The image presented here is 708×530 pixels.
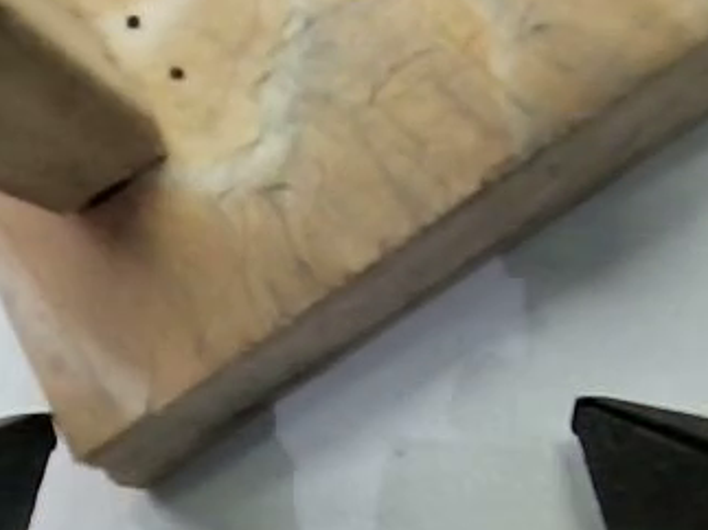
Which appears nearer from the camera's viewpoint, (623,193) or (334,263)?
(334,263)

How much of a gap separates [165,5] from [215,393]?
5.6 centimetres

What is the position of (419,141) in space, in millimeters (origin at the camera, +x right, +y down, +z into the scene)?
(8, -15, 91)

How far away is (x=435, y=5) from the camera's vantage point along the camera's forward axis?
9.7 centimetres

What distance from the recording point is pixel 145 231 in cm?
9.1

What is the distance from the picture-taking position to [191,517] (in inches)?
4.14

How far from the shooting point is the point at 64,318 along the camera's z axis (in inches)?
3.51

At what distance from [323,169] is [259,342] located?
0.079ft

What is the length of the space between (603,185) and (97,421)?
86 mm

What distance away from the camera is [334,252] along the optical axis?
0.09 meters

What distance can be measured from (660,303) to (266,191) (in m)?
0.07

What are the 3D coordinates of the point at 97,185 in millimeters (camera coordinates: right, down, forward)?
(-35, -11, 90)

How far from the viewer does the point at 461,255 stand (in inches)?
4.11

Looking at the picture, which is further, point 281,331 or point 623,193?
point 623,193

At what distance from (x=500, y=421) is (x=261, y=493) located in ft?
0.13

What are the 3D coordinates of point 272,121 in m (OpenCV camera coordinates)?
(-0.011, -0.019, 0.094)

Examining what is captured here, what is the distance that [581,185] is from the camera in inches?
4.33

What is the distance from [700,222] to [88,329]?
0.10 meters

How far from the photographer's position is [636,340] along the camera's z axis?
0.362ft

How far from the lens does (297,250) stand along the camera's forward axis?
0.09 m
